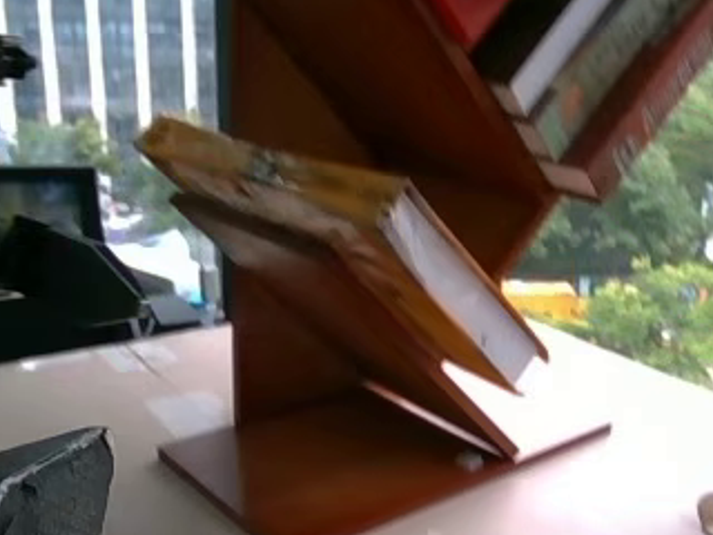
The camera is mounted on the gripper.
### Which has the larger depth value, the spot at (x=580, y=96) or the spot at (x=250, y=322)?
The spot at (x=250, y=322) is farther.

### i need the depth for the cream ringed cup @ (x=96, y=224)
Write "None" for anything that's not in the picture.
None

### In this image, which is closer: the spot at (x=393, y=524) or the book @ (x=335, y=232)? Write "None" for anything that's not in the picture.
The book @ (x=335, y=232) is nearer.

